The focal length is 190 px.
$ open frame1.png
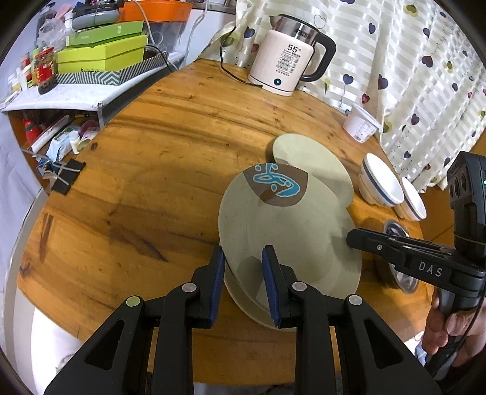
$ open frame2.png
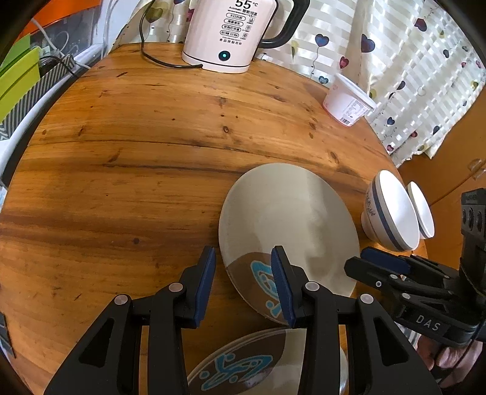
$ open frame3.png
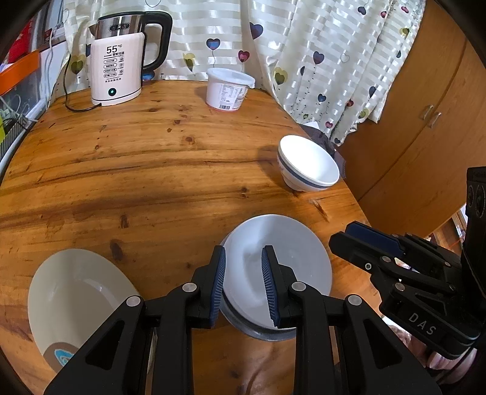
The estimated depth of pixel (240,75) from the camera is 380 millimetres.
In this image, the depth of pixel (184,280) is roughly 181 millimetres.
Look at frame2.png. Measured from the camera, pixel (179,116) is 194 millimetres away.
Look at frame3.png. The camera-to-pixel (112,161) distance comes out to 238 millimetres.
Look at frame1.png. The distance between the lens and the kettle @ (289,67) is 384 millimetres.
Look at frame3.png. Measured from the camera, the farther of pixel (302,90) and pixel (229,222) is pixel (302,90).
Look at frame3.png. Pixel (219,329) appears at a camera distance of 160 millimetres.
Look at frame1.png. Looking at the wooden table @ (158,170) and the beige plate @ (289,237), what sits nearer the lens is the beige plate.
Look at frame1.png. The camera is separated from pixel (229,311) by 143 millimetres.
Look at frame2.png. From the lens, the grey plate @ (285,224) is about 160 millimetres away.
